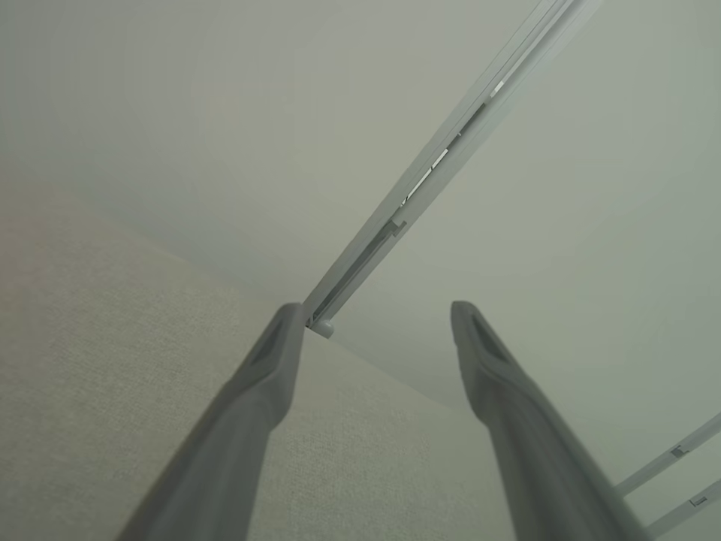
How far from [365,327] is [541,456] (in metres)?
0.729

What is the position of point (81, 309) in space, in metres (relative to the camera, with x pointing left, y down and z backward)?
(0.199, 0.028, -0.268)

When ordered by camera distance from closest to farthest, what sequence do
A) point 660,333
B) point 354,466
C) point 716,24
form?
point 354,466 < point 716,24 < point 660,333

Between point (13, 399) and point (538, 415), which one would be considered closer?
point (538, 415)

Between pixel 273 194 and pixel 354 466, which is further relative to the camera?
pixel 273 194

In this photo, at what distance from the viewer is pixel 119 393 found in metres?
0.233

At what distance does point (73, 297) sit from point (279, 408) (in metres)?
0.267

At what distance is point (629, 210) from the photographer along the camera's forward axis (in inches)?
26.96

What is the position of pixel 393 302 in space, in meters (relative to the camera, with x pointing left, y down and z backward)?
(-0.069, 0.066, -0.757)

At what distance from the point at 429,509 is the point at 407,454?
57 mm

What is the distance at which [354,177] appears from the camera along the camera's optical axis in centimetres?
65.3

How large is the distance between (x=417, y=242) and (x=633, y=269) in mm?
468

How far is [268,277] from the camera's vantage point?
724mm

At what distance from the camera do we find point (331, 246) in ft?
2.301

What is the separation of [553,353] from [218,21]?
898mm

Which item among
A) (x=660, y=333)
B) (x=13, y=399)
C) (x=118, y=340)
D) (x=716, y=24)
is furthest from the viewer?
(x=660, y=333)

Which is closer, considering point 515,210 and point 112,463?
point 112,463

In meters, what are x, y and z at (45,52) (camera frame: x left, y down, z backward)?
(0.472, -0.328, -0.564)

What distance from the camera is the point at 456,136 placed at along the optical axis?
0.640 meters

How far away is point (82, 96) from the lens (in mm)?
591

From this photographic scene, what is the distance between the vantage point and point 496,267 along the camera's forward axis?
730 mm

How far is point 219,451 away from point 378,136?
62.0 centimetres

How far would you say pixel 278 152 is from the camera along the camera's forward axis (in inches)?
24.89
